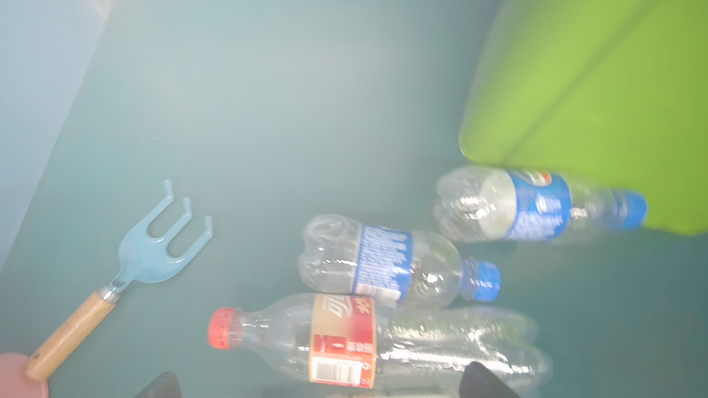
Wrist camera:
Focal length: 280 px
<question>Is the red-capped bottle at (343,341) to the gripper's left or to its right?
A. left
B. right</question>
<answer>B</answer>
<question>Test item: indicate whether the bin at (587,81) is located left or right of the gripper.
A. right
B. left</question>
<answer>A</answer>
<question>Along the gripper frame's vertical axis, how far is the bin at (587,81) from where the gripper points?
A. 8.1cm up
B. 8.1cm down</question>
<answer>A</answer>
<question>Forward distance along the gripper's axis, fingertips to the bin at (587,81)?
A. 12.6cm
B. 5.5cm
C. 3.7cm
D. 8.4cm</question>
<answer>A</answer>
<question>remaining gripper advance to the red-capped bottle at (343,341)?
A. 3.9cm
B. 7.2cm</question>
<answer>B</answer>
